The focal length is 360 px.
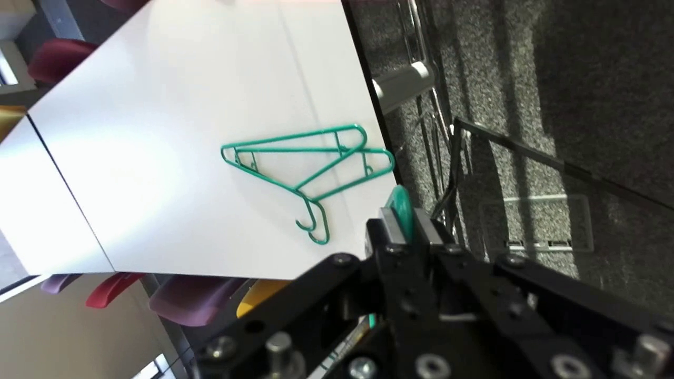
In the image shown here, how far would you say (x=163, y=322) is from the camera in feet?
12.492

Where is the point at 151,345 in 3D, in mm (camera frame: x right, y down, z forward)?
(-1873, 1634, 3758)

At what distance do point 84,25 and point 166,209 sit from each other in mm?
1943

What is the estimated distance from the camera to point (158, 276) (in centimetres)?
357.2

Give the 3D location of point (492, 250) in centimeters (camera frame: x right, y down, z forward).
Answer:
(63.1, 24.2, 141.9)

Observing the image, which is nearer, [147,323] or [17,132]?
[17,132]

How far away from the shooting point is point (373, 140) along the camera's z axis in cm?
66.1

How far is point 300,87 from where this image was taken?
70.2cm

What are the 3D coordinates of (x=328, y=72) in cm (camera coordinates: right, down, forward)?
(-0.5, -21.3, 65.7)

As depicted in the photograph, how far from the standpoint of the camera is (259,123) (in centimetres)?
79.7

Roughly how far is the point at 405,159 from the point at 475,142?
0.280 m

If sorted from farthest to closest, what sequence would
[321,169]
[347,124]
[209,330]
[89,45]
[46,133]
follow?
[209,330], [46,133], [89,45], [321,169], [347,124]

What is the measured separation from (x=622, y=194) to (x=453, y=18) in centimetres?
74.1

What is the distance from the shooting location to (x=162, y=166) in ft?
3.538

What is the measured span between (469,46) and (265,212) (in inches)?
33.92

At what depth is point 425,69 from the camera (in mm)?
1089

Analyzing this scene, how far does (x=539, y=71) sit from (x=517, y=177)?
1.166 feet

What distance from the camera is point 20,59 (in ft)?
9.620

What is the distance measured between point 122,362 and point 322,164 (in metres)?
3.889

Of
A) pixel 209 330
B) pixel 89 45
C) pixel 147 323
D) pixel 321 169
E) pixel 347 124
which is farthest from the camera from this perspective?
pixel 147 323

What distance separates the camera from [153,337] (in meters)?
3.783

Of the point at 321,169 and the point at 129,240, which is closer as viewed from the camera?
the point at 321,169

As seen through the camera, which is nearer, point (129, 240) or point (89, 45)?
point (89, 45)
